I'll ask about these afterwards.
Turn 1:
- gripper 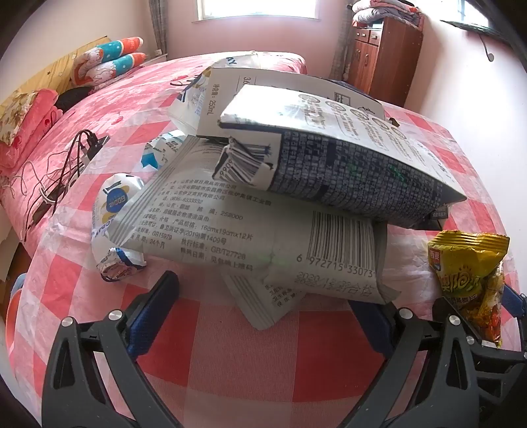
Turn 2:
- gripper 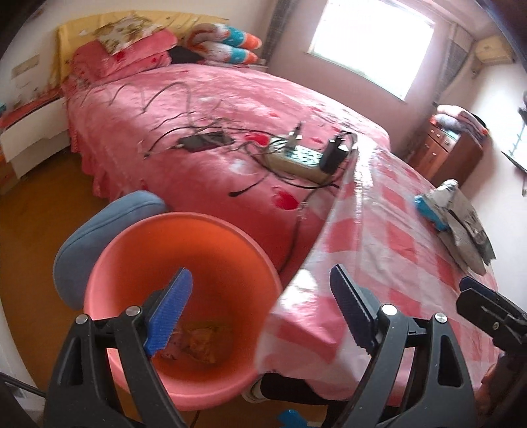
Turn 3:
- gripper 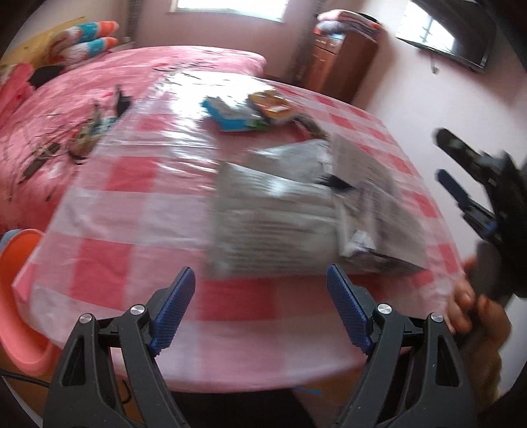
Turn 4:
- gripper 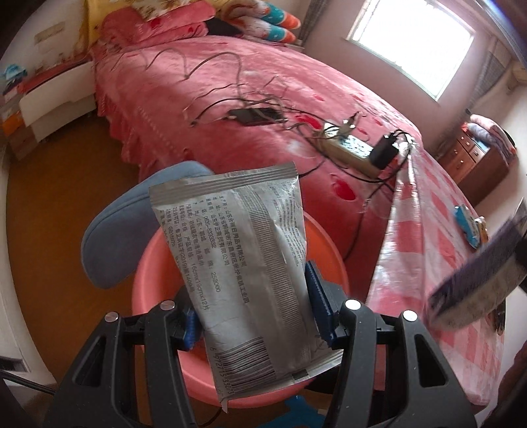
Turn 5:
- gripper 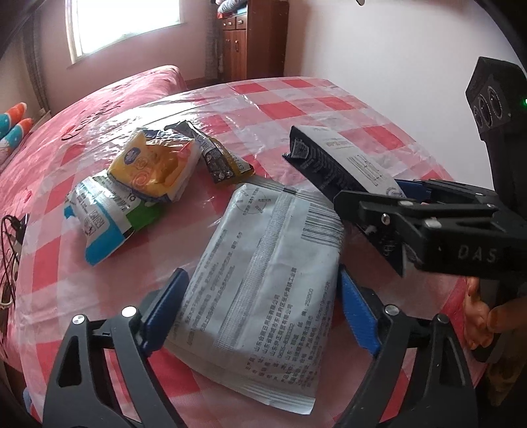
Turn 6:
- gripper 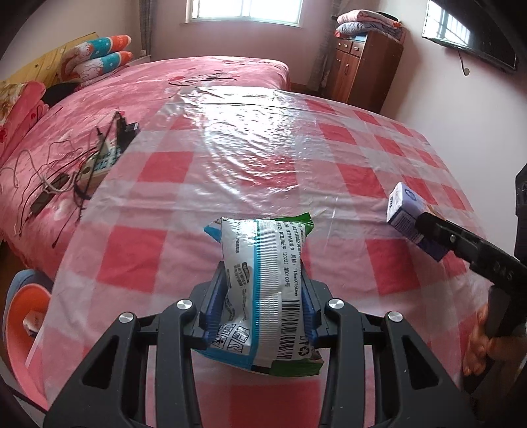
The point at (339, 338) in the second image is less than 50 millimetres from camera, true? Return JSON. {"result": false}
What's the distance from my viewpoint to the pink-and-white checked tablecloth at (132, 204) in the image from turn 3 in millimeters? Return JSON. {"result_mm": 161}
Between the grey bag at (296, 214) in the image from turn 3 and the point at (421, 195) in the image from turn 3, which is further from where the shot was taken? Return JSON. {"result": "point at (421, 195) in the image from turn 3"}
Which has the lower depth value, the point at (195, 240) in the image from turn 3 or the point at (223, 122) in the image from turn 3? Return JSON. {"result": "point at (195, 240) in the image from turn 3"}
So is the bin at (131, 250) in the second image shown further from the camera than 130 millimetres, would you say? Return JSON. {"result": true}
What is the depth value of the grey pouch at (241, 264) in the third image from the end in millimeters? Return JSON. {"result_mm": 90}
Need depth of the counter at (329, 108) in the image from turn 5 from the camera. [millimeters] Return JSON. {"result_mm": 280}
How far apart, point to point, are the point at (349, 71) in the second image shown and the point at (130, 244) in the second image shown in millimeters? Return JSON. {"result_mm": 2868}
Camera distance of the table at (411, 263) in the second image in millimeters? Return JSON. {"result_mm": 194}
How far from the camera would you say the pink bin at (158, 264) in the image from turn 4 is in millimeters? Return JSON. {"result_mm": 167}
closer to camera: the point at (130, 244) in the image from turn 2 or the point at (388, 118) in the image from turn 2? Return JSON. {"result": "point at (130, 244) in the image from turn 2"}
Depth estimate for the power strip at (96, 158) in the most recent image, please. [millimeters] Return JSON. {"result_mm": 312}
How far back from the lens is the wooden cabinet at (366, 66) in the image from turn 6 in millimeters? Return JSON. {"result_mm": 1025}
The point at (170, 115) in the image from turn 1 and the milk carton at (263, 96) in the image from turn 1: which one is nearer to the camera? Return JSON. {"result": "milk carton at (263, 96) in the image from turn 1"}
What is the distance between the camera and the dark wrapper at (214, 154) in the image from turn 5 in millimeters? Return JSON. {"result_mm": 154}
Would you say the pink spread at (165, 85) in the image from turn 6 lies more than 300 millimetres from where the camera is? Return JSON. {"result": true}
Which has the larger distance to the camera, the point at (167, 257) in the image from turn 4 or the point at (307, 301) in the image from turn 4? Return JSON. {"result": "point at (167, 257) in the image from turn 4"}
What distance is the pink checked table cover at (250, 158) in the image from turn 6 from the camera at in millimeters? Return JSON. {"result_mm": 222}
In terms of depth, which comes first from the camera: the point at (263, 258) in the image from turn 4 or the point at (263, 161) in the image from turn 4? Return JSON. {"result": "point at (263, 258) in the image from turn 4"}
